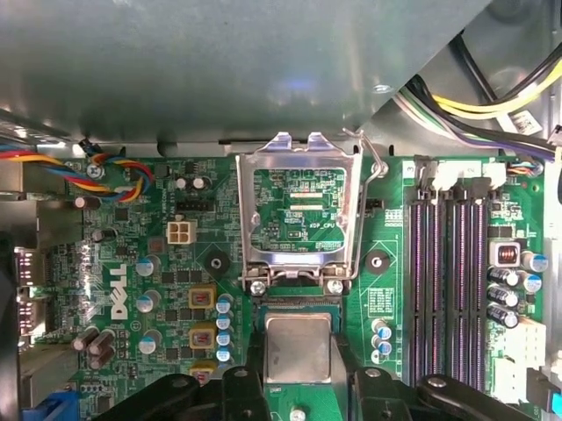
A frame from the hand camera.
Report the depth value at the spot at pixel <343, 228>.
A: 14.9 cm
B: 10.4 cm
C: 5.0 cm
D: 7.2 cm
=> A: 14.9 cm
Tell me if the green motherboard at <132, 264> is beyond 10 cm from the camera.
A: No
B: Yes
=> B: Yes
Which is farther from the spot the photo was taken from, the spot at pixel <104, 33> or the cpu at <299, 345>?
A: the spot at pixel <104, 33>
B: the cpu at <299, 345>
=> B: the cpu at <299, 345>
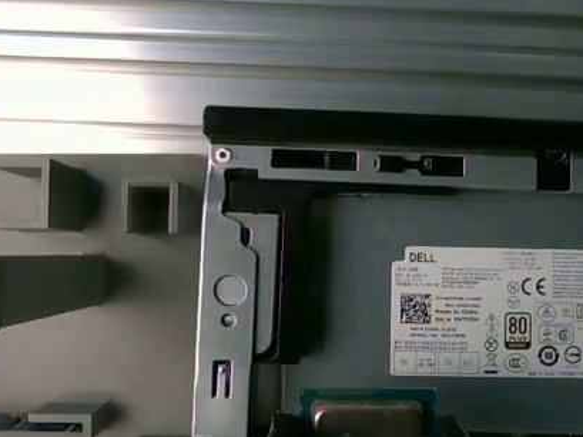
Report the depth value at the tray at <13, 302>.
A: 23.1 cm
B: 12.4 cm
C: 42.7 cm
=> A: 23.1 cm
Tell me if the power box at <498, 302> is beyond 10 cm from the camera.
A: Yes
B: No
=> A: Yes
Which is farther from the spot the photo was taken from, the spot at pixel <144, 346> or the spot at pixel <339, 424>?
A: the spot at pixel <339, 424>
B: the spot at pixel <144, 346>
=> B: the spot at pixel <144, 346>
